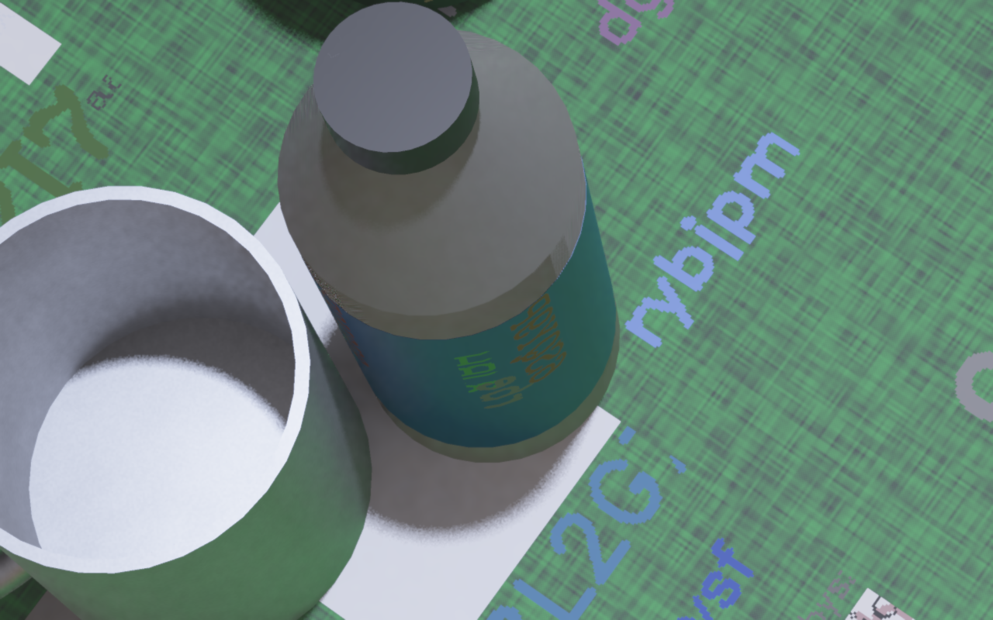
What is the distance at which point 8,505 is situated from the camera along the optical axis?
75.4 cm

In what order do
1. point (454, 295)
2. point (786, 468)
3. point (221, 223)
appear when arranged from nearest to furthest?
point (454, 295) < point (221, 223) < point (786, 468)

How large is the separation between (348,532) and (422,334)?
10.2 centimetres

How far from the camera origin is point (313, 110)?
0.66 meters

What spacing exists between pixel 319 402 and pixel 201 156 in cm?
12.4

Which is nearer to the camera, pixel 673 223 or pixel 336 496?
pixel 336 496

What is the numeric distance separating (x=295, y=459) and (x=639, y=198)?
0.457 feet

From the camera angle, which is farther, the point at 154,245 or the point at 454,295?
the point at 154,245

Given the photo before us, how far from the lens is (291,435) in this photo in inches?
27.01

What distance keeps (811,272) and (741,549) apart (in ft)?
0.23

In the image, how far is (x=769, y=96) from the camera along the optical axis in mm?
796

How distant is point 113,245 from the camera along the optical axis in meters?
0.73

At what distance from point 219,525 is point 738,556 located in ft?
0.46

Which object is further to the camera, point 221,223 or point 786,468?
point 786,468

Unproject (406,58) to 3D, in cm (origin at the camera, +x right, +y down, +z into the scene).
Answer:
(-1.7, -4.7, 61.8)

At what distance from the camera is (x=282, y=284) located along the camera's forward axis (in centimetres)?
69.6

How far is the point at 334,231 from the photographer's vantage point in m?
0.65

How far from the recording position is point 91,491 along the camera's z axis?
30.75 inches

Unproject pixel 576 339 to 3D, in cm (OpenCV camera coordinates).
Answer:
(1.8, 0.7, 72.2)

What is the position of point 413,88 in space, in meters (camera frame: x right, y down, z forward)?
(-0.015, -0.041, 0.616)

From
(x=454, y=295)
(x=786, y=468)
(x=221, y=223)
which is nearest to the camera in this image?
(x=454, y=295)

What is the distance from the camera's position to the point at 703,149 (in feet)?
2.60

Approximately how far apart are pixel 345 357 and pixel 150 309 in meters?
0.05
